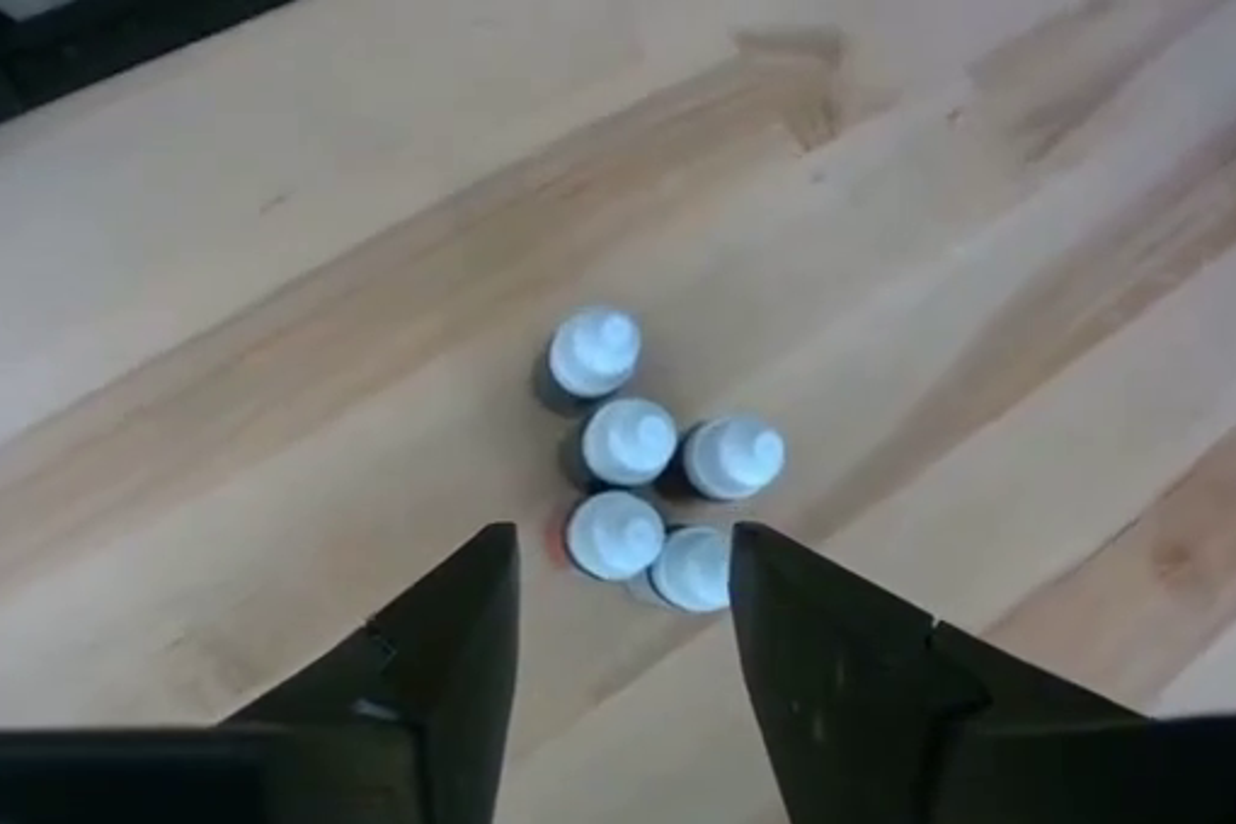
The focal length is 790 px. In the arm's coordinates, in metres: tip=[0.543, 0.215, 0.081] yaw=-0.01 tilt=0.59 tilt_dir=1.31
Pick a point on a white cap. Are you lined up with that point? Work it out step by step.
White cap: pixel (614, 531)
Going straight down, the gripper lands at: (551, 584)
Gap right in the picture ≈ 0.006 m
Gap up in the picture ≈ 0.009 m
Picture right, in the arm's axes = (cos(yaw), sin(yaw)) = (cos(-0.01), sin(-0.01)) = (1.000, -0.010)
Picture up, in the arm's axes = (-sin(yaw), cos(yaw)) = (0.010, 1.000)
Move = gap right × picture right + gap up × picture up = 0.006 × (1.000, -0.010) + 0.009 × (0.010, 1.000) = (0.006, 0.009) m
New position = tip + move = (0.543, 0.215) + (0.006, 0.009) = (0.549, 0.224) m
Distance to move = √(0.006² + 0.009²) = 0.011 m
Lined up (within 0.02 m)? 0.011 < 0.02, so yes
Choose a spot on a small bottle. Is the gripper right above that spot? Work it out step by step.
Small bottle: pixel (621, 447)
Going straight down, the gripper lands at: (551, 584)
Gap right in the picture ≈ 0.008 m
Gap up in the picture ≈ 0.025 m
Picture right, in the arm's axes = (cos(yaw), sin(yaw)) = (cos(-0.01), sin(-0.01)) = (1.000, -0.010)
Picture up, in the arm's axes = (-sin(yaw), cos(yaw)) = (0.010, 1.000)
Move = gap right × picture right + gap up × picture up = 0.008 × (1.000, -0.010) + 0.025 × (0.010, 1.000) = (0.008, 0.025) m
New position = tip + move = (0.543, 0.215) + (0.008, 0.025) = (0.551, 0.240) m
Distance to move = √(0.008² + 0.025²) = 0.026 m
Lined up (within 0.02 m)? 0.026 ≥ 0.02, so no
